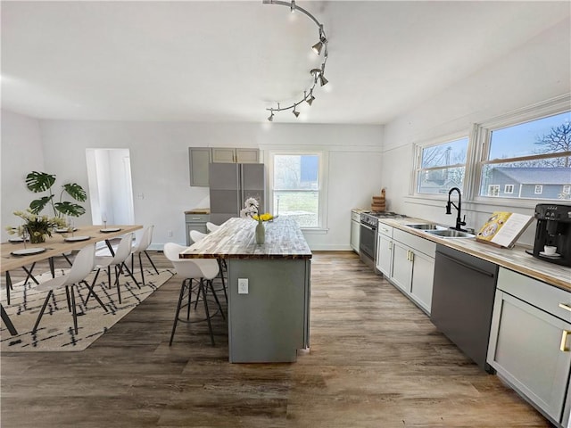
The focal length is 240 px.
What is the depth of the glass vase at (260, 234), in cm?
210.5
